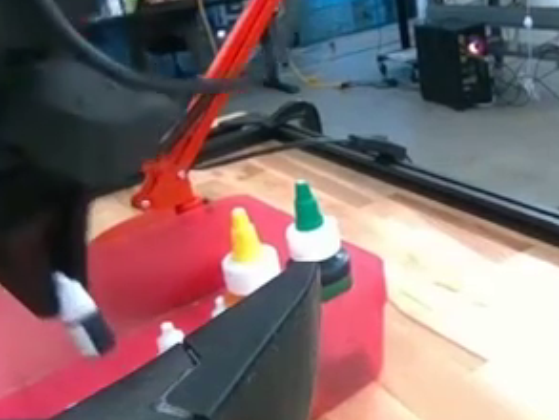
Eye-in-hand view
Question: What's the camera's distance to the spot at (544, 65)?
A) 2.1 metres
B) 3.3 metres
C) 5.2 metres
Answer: B) 3.3 metres

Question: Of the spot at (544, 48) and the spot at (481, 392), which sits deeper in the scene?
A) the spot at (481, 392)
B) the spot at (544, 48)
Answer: B) the spot at (544, 48)

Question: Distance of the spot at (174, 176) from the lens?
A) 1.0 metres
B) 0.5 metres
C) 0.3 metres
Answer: B) 0.5 metres

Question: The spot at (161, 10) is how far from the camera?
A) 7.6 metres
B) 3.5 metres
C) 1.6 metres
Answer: B) 3.5 metres

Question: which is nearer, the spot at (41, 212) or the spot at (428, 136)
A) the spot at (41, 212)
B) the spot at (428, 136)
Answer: A) the spot at (41, 212)

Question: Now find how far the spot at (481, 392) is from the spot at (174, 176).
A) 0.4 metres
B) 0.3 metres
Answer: B) 0.3 metres

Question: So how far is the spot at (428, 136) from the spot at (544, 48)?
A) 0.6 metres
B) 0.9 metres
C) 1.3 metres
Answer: B) 0.9 metres

